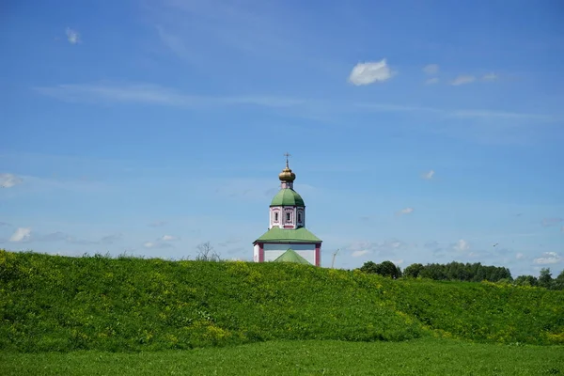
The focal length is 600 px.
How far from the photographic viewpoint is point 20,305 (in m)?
25.8

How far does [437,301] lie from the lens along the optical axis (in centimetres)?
3925

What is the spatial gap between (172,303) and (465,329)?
17.4 m

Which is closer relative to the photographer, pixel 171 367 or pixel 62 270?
pixel 171 367

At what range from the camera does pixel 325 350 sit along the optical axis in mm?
25469

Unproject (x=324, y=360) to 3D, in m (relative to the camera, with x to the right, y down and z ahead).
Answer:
(1.61, 6.50, 22.64)

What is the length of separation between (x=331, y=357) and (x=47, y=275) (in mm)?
14691

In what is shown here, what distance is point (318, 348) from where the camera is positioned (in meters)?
26.0

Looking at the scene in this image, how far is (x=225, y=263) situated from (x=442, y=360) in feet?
58.6

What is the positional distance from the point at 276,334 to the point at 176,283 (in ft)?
22.1

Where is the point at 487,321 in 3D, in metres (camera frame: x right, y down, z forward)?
(12.76, 8.26, 37.31)

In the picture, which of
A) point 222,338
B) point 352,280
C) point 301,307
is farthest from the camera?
point 352,280

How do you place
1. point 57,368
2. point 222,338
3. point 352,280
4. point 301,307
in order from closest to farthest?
point 57,368 < point 222,338 < point 301,307 < point 352,280

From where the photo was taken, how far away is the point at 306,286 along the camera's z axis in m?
36.4

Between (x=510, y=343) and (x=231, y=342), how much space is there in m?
16.6

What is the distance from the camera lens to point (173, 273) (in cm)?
3422

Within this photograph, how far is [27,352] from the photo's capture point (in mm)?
22766

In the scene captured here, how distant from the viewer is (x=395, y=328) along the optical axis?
31984 mm

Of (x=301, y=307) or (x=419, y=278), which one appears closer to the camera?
(x=301, y=307)

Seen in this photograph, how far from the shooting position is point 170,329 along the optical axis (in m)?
27.3

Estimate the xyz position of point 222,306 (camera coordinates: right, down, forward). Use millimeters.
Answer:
(-3094, 6163, 31141)

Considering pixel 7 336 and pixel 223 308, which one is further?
pixel 223 308

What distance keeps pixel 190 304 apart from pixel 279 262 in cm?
1131
